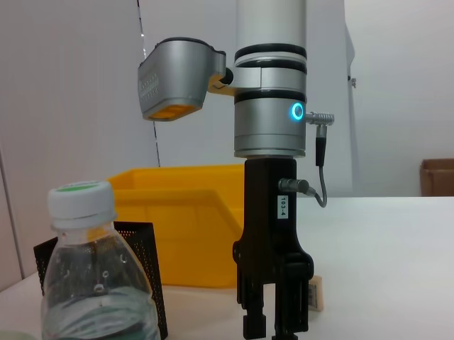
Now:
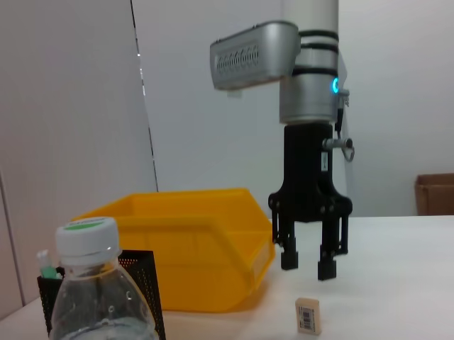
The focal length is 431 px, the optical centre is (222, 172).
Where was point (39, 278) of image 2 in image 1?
[35, 247]
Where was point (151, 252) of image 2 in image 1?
[150, 224]
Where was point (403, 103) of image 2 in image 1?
[411, 84]
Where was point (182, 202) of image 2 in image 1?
[184, 177]
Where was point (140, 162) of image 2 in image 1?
[142, 138]
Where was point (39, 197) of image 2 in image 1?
[38, 169]
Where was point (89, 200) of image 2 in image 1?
[89, 175]
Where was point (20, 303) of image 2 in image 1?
[20, 276]
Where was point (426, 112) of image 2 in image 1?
[434, 95]
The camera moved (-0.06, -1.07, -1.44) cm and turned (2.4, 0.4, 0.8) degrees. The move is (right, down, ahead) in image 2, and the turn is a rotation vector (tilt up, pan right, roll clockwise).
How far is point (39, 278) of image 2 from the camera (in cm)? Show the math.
Same point in image 1: (35, 247)
Lens distortion: small
With the camera's turn undone = (35, 247) rotated by (-2.4, -0.4, -0.8) degrees = (31, 269)
Disparity in y = 269 - 278 = -9 px, too small to triangulate
Estimated depth ≈ 36.3 cm
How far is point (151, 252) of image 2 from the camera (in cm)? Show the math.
Same point in image 1: (150, 224)
Lens distortion: small
With the camera's turn undone = (150, 224) rotated by (-2.4, -0.4, -0.8) degrees = (147, 244)
Disparity in y = 244 - 252 = -8 px, too small to triangulate
Estimated depth ≈ 39.2 cm
